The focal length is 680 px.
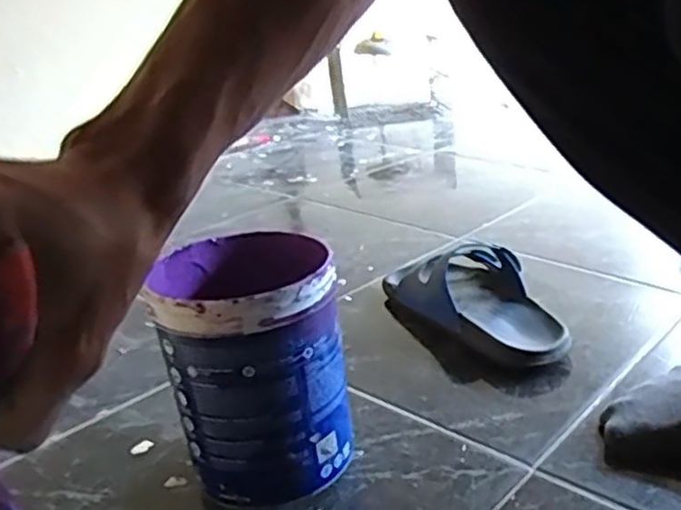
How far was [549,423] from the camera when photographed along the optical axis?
471 millimetres

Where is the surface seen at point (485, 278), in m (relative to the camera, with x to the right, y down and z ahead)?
(0.150, 0.025, 0.680)

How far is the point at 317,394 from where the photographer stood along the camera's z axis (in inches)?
16.84

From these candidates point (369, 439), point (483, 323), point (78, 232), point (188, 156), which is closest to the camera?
point (78, 232)

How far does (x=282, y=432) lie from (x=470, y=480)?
124 mm

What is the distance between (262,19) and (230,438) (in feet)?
0.77

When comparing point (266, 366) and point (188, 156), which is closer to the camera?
point (188, 156)

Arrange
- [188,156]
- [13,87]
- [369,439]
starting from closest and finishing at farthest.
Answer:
[188,156] → [369,439] → [13,87]

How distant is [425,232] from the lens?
85.6 centimetres

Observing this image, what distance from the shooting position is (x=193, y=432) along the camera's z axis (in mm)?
433

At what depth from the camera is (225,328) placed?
39.1 centimetres

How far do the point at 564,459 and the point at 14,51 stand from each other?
1.22 meters

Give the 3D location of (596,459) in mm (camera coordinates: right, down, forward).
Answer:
(172, 139, 426)

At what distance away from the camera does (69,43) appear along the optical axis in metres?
1.39

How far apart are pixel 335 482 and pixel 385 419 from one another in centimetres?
7.0

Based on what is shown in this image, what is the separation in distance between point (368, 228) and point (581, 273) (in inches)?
12.00

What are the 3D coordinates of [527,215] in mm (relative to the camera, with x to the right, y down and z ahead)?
(249, -51, 875)

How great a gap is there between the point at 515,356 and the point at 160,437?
26.9 centimetres

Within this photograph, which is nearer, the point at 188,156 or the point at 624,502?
the point at 188,156

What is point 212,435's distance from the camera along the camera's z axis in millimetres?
424

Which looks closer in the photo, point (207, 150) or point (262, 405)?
point (207, 150)

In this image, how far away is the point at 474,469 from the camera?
44.2cm

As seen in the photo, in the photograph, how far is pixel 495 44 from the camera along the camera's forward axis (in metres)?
0.32
